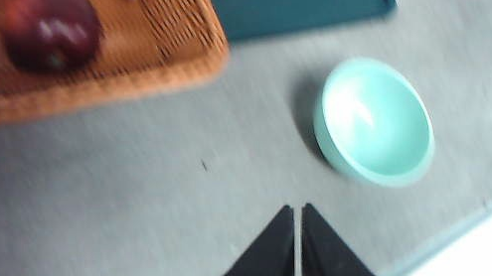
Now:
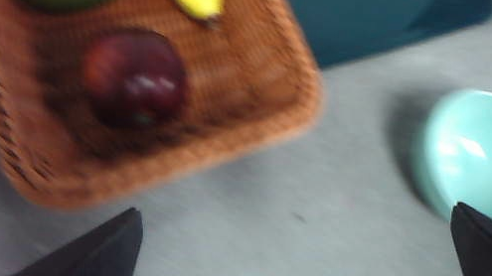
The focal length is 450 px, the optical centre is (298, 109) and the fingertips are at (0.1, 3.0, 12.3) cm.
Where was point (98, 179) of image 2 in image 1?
[7, 102]
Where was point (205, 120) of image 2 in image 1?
[116, 70]
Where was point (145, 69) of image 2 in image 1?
[61, 14]
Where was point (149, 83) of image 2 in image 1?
[63, 26]
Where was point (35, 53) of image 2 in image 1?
out of view
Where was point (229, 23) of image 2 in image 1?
out of view
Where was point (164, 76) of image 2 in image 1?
[79, 24]
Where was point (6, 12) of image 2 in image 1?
out of view
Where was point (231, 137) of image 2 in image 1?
[138, 78]
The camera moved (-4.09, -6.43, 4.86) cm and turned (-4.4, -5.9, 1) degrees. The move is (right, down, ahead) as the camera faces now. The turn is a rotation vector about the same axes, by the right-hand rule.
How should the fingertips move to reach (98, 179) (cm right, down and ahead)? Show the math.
Same point in image 1: (7, 102)
Lens distortion: small
Corrected for the turn = (7, 102) rotated by (4.4, 5.9, -1) degrees = (68, 73)
Parallax in y = 73 - 179 = -106 px
Pixels from centre = 73 - 109 = -36 px
Depth = (focal length * move down - pixels from centre * move ahead) / parallax = (450 * (-6.43) - (-36) * 4.86) / (-106) = (-2893.5 - (-174.96)) / (-106) = -2718.54 / (-106) = 25.6 cm
Right of the camera ≈ -11.3 cm
Down from the camera ≈ 3.9 cm
From the fingertips = (right, down, depth) - fingertips = (-11.3, 3.9, 25.6) - (0.1, 3.0, 12.3) = (-11.4, 0.9, 13.3) cm
If I closed now, would that point be between the fingertips? no
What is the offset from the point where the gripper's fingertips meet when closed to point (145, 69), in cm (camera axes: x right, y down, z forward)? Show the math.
Same point in image 1: (61, 14)
Lens distortion: small
Corrected for the turn = (61, 14) rotated by (4.4, 5.9, -1) degrees = (112, -14)
Parallax in y = -14 - 69 = -83 px
Pixels from centre = -14 - 109 = -123 px
Depth = (focal length * move down - pixels from centre * move ahead) / parallax = (450 * (-6.43) - (-123) * 4.86) / (-83) = (-2893.5 - (-597.78)) / (-83) = -2295.72 / (-83) = 27.7 cm
Right of the camera = (x - centre x) * depth / focal length = (145 - 298) * 27.7 / 450 = -9.4 cm
Down from the camera = (y - centre y) * depth / focal length = (69 - 109) * 27.7 / 450 = -2.5 cm
From the fingertips = (right, down, depth) - fingertips = (-9.4, -2.5, 27.7) - (0.1, 3.0, 12.3) = (-9.5, -5.5, 15.4) cm
If I closed now, would that point be between the fingertips? no
